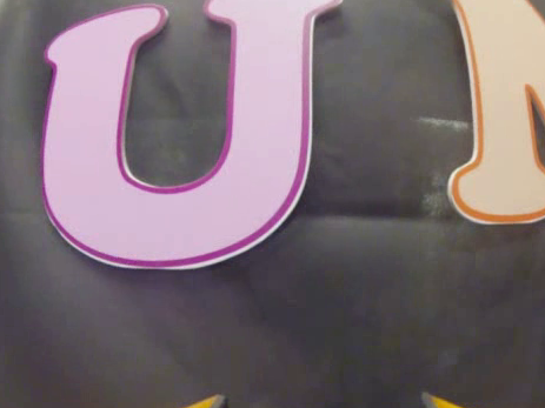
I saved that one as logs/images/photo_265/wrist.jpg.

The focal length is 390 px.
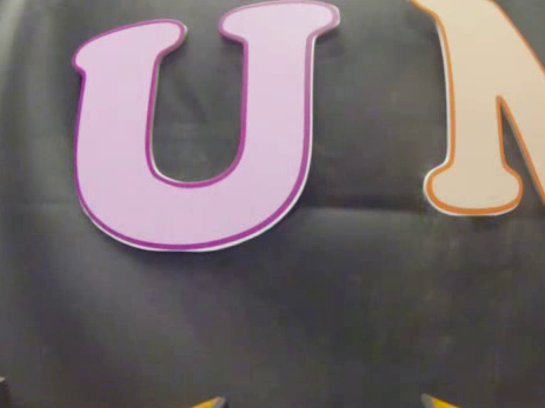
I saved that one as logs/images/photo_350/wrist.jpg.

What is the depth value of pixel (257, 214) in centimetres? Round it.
29 cm
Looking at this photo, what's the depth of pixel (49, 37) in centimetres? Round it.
33 cm
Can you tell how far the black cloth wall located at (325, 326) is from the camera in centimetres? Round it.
28 cm
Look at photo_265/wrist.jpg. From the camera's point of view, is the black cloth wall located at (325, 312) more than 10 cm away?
yes
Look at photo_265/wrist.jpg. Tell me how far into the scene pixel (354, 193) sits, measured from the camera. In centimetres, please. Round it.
29 cm
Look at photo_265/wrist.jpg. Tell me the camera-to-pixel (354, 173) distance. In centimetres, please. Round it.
29 cm
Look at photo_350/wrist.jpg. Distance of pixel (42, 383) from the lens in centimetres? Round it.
28 cm
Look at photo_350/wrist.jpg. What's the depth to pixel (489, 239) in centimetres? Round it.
28 cm
